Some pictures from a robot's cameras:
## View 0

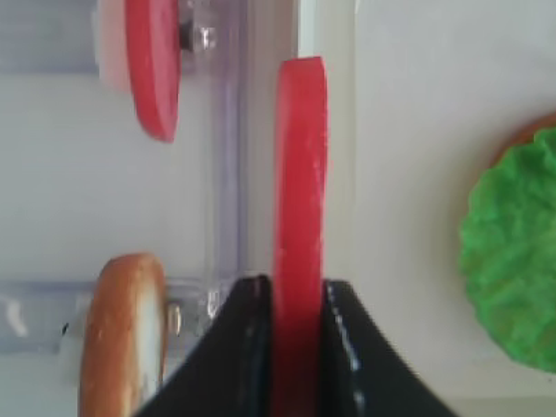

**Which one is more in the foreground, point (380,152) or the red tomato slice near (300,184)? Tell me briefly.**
Going with the red tomato slice near (300,184).

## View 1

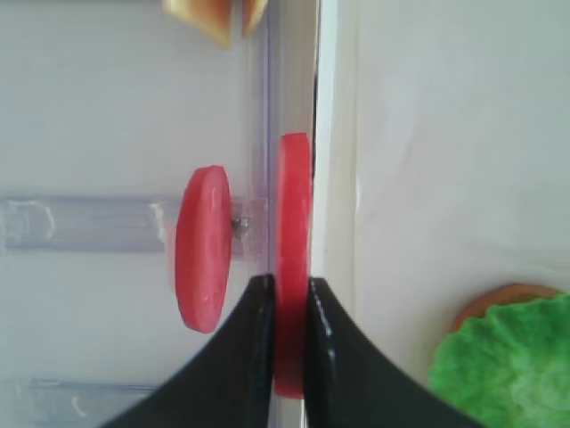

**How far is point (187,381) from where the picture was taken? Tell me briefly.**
Roughly 70 mm.

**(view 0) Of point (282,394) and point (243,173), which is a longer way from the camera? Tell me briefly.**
Probably point (243,173).

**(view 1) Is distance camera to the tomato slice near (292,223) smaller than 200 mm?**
Yep

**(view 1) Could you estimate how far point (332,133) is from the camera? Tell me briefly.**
Roughly 243 mm from the viewpoint.

